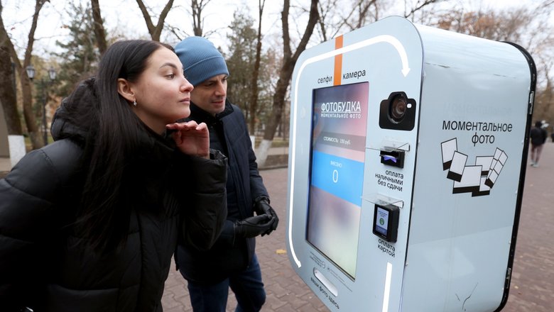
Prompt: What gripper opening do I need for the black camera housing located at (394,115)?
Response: 10.4cm

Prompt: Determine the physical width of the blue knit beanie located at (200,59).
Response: 17.7cm

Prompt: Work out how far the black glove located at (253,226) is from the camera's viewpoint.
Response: 118.1cm

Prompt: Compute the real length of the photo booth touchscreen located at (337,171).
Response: 62.3cm

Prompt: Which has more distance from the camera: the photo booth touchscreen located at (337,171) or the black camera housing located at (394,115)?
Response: The photo booth touchscreen

